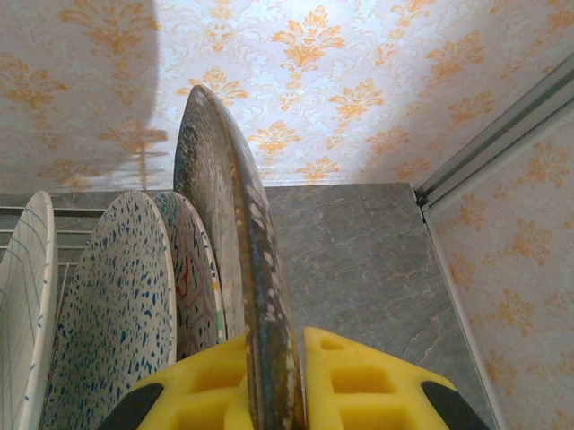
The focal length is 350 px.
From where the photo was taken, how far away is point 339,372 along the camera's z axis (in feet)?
0.229

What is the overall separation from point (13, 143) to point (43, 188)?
0.076 metres

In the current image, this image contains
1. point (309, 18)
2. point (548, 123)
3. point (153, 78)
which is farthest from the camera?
point (548, 123)

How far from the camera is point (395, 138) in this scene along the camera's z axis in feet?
1.393

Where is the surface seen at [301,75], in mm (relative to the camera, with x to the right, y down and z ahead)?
(10, -120, 308)

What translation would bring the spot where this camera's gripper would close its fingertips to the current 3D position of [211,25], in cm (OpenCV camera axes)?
(-5.7, -16.9, 15.6)

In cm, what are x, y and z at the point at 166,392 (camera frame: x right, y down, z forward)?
(-2.2, 3.2, 6.1)

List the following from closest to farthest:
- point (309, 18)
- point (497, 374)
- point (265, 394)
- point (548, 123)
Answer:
point (265, 394) < point (309, 18) < point (548, 123) < point (497, 374)

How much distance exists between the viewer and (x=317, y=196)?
480 millimetres

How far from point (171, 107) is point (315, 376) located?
0.299 metres

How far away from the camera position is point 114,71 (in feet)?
0.882

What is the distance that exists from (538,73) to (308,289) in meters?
0.340

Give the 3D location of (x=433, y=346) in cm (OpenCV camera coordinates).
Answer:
(17.6, 16.5, 42.8)

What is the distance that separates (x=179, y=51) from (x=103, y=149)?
0.468ft

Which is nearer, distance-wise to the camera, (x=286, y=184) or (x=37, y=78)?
(x=37, y=78)

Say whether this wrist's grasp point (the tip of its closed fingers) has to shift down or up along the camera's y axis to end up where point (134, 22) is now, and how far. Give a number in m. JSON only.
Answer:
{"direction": "up", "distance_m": 0.165}

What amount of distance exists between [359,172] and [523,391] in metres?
0.346

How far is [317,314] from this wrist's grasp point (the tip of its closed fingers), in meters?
0.327

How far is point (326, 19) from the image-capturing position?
26.2 cm

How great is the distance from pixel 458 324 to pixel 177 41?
44.9cm

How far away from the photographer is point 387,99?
0.358 meters

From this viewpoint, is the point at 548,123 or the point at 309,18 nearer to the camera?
the point at 309,18

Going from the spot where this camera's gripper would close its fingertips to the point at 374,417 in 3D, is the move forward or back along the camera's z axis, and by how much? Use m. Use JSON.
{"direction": "back", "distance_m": 0.035}

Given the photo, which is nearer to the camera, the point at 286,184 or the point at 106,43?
the point at 106,43

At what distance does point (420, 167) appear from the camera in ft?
1.641

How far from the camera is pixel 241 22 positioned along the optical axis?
0.825ft

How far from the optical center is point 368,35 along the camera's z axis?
0.922ft
